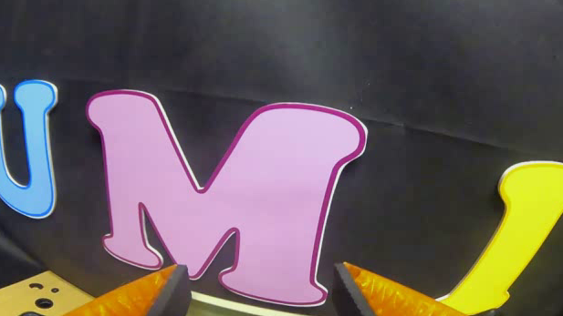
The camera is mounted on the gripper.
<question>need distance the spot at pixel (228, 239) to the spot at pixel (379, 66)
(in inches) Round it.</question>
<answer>11 inches</answer>
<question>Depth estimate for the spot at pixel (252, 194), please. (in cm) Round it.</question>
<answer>31 centimetres</answer>
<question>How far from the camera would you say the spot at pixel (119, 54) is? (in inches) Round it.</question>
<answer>12 inches</answer>
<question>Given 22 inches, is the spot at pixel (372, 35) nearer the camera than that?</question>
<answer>yes</answer>
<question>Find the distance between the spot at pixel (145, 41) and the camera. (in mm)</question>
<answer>295 millimetres</answer>
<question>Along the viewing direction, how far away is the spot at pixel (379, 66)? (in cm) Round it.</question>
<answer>26 centimetres</answer>
